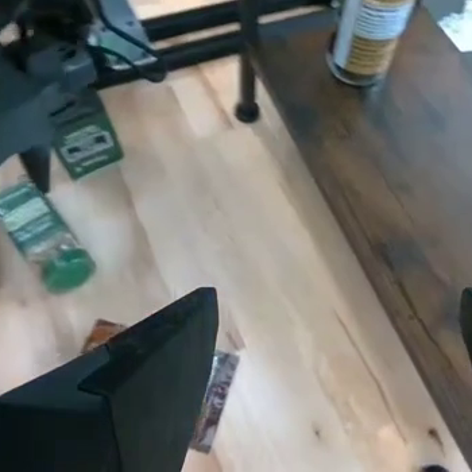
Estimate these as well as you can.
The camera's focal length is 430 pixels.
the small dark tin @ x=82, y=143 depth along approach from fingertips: 32.3 centimetres.
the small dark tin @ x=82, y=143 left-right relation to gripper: Left.
